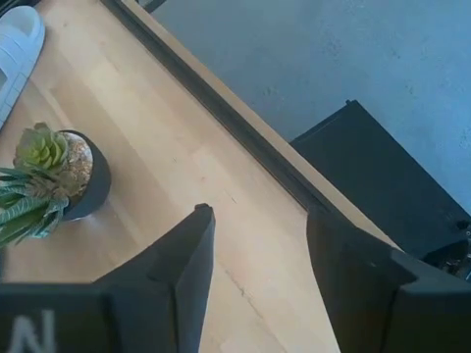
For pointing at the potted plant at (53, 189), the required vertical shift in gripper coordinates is down.
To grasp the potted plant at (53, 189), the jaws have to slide left.
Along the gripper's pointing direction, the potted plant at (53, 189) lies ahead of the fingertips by 18cm.
